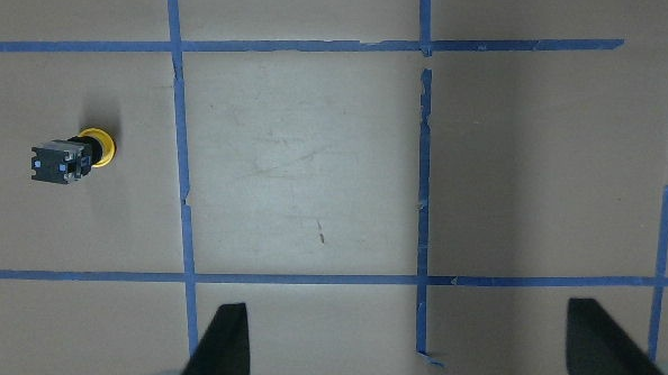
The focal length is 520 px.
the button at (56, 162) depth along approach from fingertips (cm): 28.7
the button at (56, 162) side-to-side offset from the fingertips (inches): left by 11.0
